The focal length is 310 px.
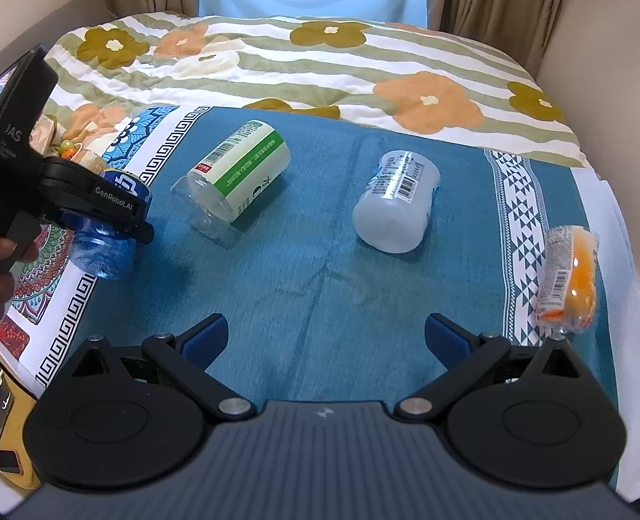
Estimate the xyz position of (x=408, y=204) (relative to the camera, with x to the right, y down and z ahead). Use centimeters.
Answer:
(6.7, -4.2, 22.6)

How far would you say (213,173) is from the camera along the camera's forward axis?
24.5 cm

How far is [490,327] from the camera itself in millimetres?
239

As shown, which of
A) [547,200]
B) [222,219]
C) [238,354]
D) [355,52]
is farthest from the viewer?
[355,52]

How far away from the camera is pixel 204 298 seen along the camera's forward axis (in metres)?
0.258

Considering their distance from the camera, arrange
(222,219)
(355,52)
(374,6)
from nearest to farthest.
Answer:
(222,219) < (355,52) < (374,6)

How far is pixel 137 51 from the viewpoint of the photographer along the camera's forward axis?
864 millimetres

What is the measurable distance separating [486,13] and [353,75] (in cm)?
85.8

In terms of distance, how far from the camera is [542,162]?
340 millimetres

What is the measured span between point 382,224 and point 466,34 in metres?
1.363

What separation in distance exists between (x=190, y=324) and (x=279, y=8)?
1582 mm

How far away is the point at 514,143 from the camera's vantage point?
1.914ft

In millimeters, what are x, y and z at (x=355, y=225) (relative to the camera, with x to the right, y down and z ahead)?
(31, -30, 264)

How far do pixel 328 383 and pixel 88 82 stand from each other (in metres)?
1.234

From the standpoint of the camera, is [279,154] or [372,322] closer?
[372,322]

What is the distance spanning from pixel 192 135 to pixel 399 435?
0.415 meters

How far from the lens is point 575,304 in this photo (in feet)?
0.618

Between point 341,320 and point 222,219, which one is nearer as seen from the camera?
point 341,320

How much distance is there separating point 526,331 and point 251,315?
0.250 meters

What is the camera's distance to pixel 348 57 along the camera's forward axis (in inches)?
30.73

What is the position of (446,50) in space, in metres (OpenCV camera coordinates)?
(0.434, -0.716, 0.816)

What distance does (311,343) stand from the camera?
0.240 meters
